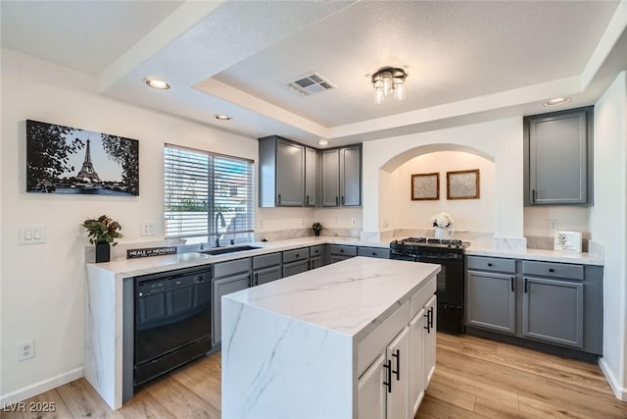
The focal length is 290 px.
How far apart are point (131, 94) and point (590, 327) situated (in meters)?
4.43

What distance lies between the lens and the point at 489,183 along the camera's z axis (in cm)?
375

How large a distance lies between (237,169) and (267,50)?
189cm

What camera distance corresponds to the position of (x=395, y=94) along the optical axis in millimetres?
2570

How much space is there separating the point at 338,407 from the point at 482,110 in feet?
9.73

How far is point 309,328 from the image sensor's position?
1.11 m

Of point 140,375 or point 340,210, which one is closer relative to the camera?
point 140,375

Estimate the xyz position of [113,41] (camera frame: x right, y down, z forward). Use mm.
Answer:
(-1365, -1142, 1959)

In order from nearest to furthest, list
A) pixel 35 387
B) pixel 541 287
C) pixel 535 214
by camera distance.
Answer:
pixel 35 387 < pixel 541 287 < pixel 535 214

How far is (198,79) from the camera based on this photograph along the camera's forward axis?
7.04 ft

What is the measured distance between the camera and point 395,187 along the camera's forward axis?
4352mm

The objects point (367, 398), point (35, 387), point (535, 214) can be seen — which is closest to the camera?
point (367, 398)

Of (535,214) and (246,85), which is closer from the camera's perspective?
(246,85)

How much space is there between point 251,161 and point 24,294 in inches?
98.7

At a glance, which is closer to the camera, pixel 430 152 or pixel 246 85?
pixel 246 85

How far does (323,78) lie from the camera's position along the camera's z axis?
2445 millimetres

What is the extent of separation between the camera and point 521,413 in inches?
76.0

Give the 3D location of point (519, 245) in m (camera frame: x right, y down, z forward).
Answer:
(2.20, 0.39, 3.06)

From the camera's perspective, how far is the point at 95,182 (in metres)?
2.38

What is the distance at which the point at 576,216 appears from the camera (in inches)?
119

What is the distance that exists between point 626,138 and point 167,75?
333 centimetres

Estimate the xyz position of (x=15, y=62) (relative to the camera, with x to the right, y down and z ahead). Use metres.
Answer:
(-2.10, -1.03, 2.02)

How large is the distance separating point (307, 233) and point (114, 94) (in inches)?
122
